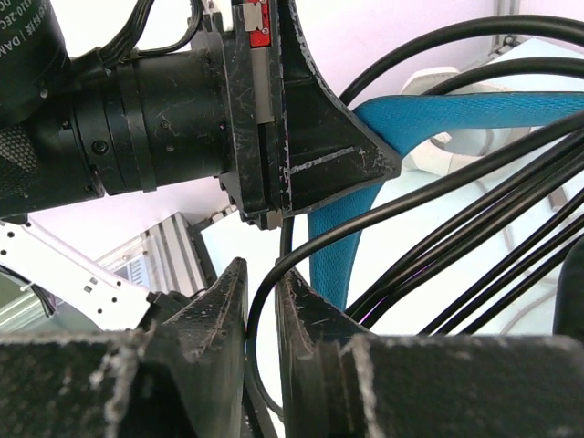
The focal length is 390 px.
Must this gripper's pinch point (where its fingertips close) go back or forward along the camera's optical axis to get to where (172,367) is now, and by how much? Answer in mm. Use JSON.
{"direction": "back", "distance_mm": 109}

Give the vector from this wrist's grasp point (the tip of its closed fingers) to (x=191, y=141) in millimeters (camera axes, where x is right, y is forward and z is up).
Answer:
(-29, 8, 49)

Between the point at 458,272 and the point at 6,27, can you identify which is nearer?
the point at 6,27

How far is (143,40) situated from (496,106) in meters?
0.53

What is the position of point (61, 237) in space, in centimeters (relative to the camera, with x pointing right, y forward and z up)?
(-42.5, 68.9, -3.4)

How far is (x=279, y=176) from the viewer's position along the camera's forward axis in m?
0.17

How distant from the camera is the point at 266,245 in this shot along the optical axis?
2.091 feet

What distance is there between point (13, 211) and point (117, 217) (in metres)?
0.61

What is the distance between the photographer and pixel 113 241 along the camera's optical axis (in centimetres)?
74.1

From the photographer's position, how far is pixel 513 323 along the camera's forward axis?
17.78 inches

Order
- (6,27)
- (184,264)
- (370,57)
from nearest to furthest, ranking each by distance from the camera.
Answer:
(6,27), (184,264), (370,57)

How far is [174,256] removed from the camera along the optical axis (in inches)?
27.09

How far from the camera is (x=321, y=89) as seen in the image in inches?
6.91

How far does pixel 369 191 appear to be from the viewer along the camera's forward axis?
21.9 centimetres

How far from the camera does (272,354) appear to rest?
1.700 ft

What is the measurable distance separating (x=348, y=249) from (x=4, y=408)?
18.1 centimetres

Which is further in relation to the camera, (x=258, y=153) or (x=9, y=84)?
(x=258, y=153)

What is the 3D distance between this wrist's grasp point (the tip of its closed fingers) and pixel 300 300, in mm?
51

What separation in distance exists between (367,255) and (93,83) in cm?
47.1

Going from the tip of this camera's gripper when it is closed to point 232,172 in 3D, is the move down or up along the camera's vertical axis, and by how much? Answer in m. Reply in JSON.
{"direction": "up", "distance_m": 0.038}

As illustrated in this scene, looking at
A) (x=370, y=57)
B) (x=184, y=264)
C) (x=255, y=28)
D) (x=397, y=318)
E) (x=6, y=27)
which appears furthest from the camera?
(x=370, y=57)

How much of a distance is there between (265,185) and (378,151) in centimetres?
7.1

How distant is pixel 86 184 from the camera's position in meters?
0.15

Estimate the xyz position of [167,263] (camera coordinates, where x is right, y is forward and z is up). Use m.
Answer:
(-0.222, 0.682, -0.078)

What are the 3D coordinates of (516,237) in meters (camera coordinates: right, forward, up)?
(0.280, 0.514, -0.023)

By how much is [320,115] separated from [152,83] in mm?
78

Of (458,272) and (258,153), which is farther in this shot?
(458,272)
